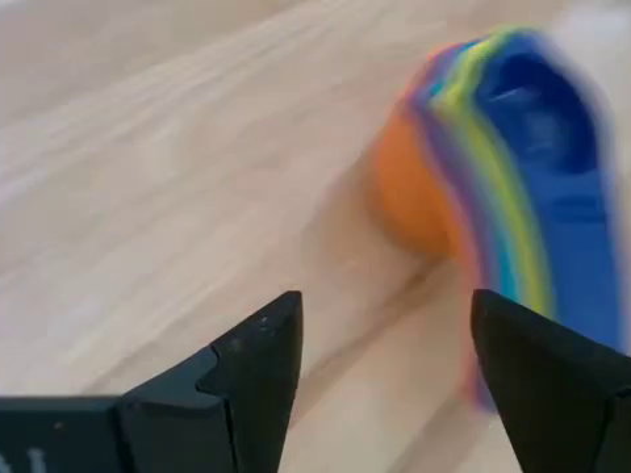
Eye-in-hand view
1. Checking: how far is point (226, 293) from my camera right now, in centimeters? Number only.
16.4
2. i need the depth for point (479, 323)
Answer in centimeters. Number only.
9.6
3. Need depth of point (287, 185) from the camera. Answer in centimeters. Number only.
18.5
